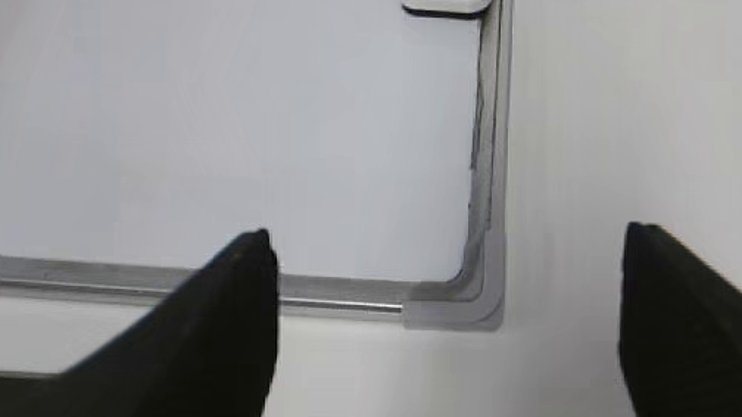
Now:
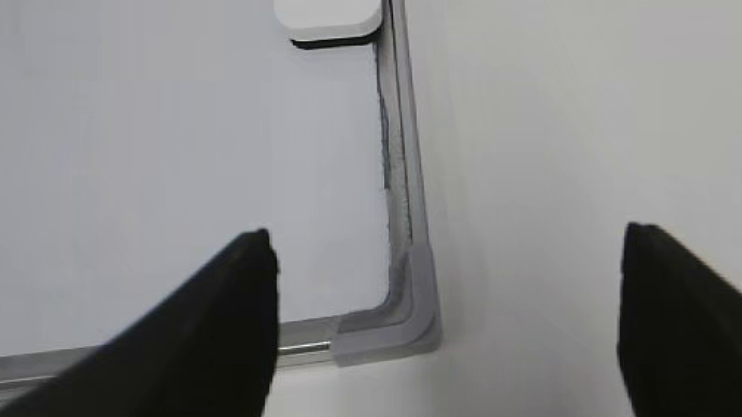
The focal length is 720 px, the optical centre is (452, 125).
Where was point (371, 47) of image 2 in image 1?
[477, 24]
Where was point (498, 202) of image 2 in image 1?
[577, 200]
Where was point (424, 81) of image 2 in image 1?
[523, 67]
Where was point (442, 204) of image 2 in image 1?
[523, 192]
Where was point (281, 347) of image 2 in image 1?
[357, 301]
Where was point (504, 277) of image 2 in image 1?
[571, 275]
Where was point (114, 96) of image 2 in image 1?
[232, 34]
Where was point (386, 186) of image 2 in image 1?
[472, 166]
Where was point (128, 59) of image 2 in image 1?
[249, 0]
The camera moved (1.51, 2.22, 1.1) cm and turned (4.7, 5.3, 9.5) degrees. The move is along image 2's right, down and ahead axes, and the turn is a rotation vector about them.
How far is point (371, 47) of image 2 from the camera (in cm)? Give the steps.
In image 1: (477, 24)
Lens distortion: small
Without the rotation = (477, 24) rotated by (-4.7, -5.3, -9.5) degrees = (399, 86)
Shift in y = 86 - 47 = 39 px
Pixels from centre = 86 - 125 = -39 px
Depth = (focal length * move down - pixels from centre * move ahead) / shift = (720 * 2.22 - (-39) * 1.1) / 39 = (1598.4 - (-42.9)) / 39 = 1641.3 / 39 = 42.1 cm
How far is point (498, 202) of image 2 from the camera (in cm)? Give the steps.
In image 1: (577, 200)
Lens distortion: small
Without the rotation = (577, 200) rotated by (-4.7, -5.3, -9.5) degrees = (526, 243)
Shift in y = 243 - 202 = 41 px
Pixels from centre = 243 - 125 = 118 px
Depth = (focal length * move down - pixels from centre * move ahead) / shift = (720 * 2.22 - 118 * 1.1) / 41 = (1598.4 - 129.8) / 41 = 1468.6 / 41 = 35.8 cm
